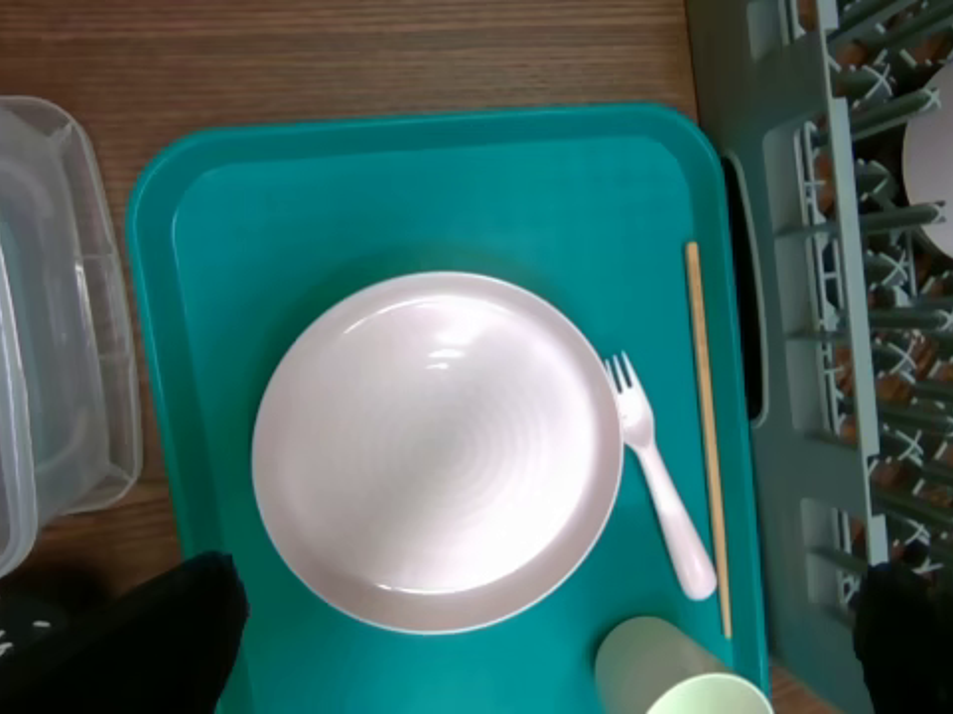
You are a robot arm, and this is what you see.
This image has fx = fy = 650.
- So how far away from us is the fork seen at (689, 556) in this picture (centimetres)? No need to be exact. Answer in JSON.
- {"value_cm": 38}
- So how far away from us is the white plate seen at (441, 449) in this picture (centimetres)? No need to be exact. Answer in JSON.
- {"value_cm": 34}
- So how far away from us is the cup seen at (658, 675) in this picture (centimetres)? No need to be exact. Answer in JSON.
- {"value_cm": 31}
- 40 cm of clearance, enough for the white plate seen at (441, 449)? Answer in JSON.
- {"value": true}
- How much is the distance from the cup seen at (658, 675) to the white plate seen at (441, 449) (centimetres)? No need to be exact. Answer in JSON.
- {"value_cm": 16}
